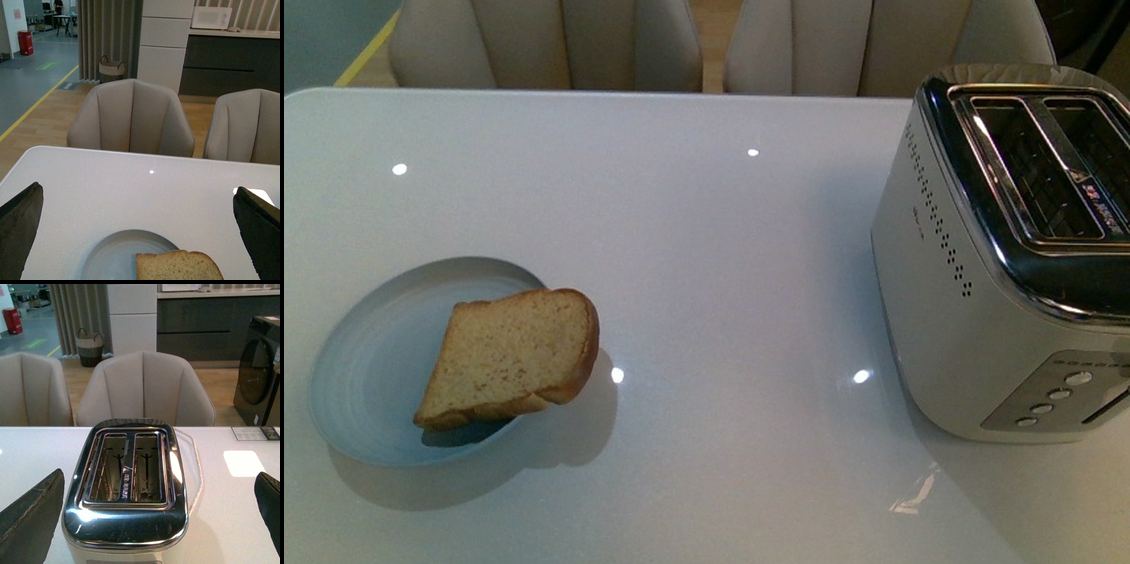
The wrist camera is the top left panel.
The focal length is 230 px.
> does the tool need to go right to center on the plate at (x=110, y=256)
No.
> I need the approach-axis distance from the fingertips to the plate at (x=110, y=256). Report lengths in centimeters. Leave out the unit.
19.6
